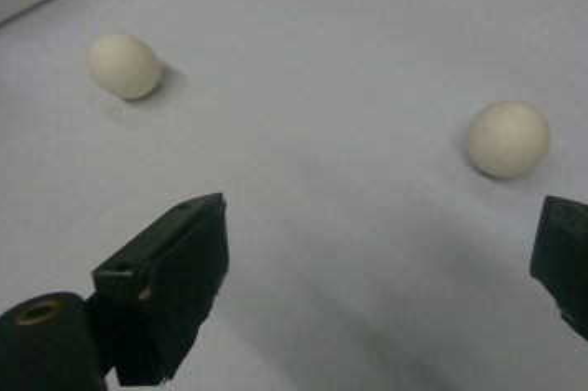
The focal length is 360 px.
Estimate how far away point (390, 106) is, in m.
0.231
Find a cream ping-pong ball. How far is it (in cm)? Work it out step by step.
Position in the image: (123, 61)
Edge pixels: (124, 35), (124, 98)
Size in the image = 98 - 35 = 63 px
Real size ~ 3.8 cm
Depth = focal length * real size / size in the image = 360 * 3.8 / 63 = 21.7 cm
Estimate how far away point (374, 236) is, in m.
0.186
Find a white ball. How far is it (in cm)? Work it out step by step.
Position in the image: (509, 129)
Edge pixels: (507, 101), (507, 177)
Size in the image = 177 - 101 = 76 px
Real size ~ 3.7 cm
Depth = focal length * real size / size in the image = 360 * 3.7 / 76 = 17.5 cm
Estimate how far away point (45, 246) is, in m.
0.191
